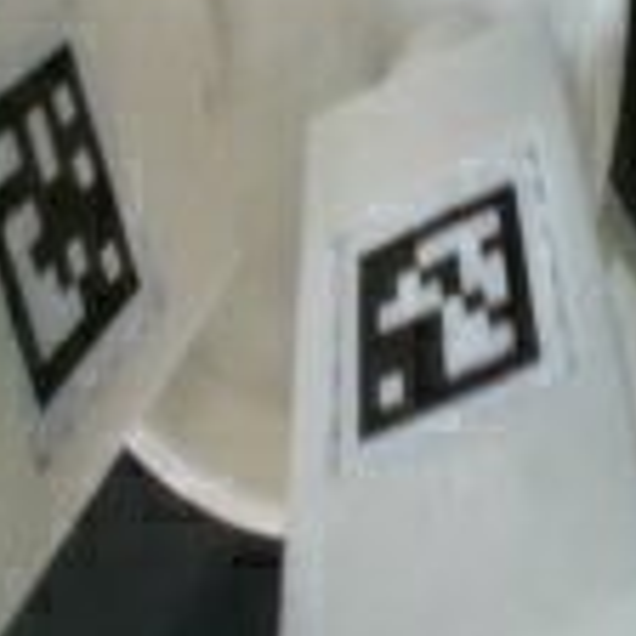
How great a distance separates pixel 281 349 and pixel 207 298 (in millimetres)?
30

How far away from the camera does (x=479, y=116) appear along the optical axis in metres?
0.12

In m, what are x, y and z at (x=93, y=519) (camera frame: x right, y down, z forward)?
(-0.047, 0.024, 0.196)

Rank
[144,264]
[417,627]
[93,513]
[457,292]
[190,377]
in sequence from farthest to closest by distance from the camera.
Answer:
[93,513] > [190,377] > [144,264] > [457,292] > [417,627]

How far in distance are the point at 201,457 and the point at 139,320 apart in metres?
0.03

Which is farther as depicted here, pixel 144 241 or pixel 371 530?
pixel 144 241

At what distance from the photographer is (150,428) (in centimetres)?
15.2

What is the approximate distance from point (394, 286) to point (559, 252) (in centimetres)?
2.0

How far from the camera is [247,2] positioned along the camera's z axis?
16.0cm

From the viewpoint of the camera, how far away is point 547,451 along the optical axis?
8.5cm

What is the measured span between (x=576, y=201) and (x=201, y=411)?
80 millimetres

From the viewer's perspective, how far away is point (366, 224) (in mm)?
115

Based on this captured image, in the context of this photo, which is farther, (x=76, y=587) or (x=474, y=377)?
(x=76, y=587)

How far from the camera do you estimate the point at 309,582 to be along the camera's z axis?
8.8cm

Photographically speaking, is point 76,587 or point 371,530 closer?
point 371,530

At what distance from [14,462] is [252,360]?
6.5 cm

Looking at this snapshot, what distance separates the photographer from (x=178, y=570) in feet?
0.64

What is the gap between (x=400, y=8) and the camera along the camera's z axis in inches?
6.13

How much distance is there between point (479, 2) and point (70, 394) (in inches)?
3.03

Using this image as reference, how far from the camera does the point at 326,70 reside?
0.526 feet

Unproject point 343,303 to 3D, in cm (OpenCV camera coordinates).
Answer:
(0.3, -0.1, 10.8)

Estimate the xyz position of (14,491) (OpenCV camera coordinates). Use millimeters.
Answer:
(-34, 11, 106)

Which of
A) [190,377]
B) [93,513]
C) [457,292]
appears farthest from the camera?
[93,513]
